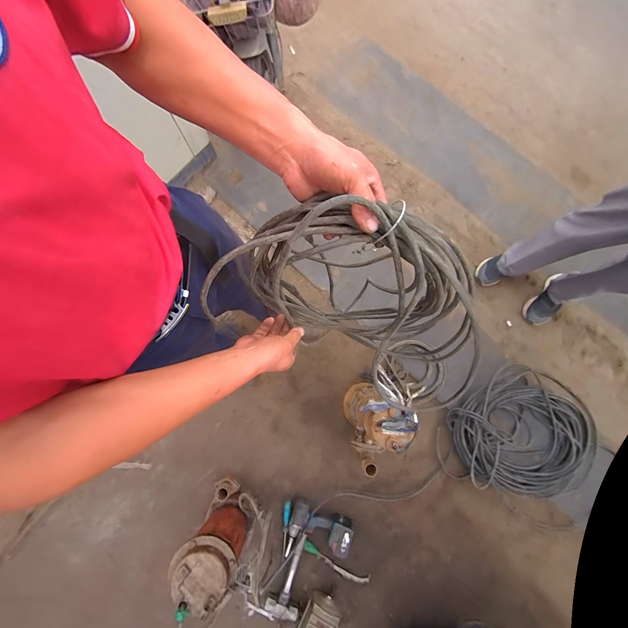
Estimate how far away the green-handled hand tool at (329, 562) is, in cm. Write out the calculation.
Edges: (303, 545), (368, 583)
Real size parallel to the image plane ≈ 29.0 cm
Apparent size = √((368 - 303)² + (583 - 545)²) = 75 px
Focal length ≈ 290 px
Depth = focal length · real size / apparent size = 290 · 29.0 / 75 = 112.1 cm
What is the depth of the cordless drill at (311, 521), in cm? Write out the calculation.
Edges: (282, 528), (353, 528)
Real size parallel to the image plane ≈ 27.0 cm
Apparent size = 353 - 282 = 71 px
Depth = focal length · real size / apparent size = 290 · 27.0 / 71 = 110.3 cm
